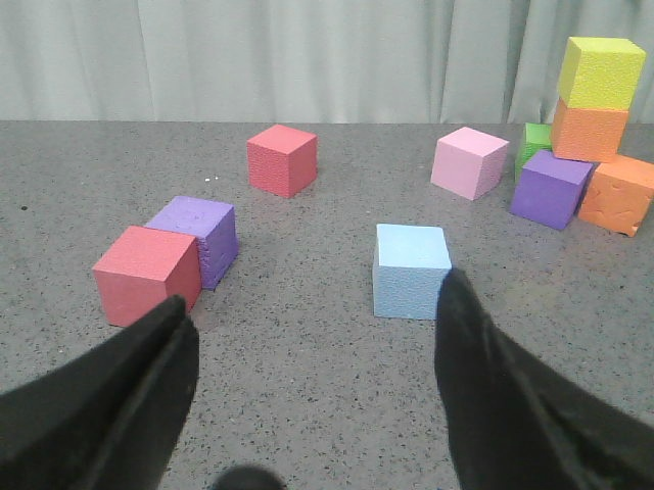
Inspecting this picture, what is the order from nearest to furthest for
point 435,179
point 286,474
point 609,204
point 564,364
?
point 286,474 → point 564,364 → point 609,204 → point 435,179

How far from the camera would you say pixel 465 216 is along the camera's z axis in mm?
578

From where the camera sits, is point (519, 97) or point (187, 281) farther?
point (519, 97)

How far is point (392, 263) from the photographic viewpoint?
0.411 m

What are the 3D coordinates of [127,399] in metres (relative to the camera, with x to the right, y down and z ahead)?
(-0.032, 0.028, 0.081)

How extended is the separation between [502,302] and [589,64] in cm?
26.0

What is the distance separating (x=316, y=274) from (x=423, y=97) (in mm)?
414

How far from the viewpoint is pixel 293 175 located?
1.950ft

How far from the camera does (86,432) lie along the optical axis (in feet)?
0.230

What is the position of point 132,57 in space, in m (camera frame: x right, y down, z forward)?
(-0.284, -0.239, 0.733)

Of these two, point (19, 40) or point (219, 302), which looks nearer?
point (219, 302)

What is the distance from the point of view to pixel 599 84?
20.42 inches

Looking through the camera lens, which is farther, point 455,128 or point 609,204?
point 455,128

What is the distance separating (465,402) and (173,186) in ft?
1.884

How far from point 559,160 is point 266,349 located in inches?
15.26

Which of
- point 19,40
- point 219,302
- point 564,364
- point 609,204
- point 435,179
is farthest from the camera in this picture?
point 19,40

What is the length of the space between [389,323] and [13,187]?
487 millimetres

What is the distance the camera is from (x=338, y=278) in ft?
1.588

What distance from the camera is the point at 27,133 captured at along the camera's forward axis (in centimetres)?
74.0

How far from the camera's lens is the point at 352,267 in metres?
0.498

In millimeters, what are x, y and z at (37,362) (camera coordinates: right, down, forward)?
(-226, 109, 394)

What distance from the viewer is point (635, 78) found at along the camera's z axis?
50.8 centimetres

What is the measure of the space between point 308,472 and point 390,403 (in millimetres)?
79
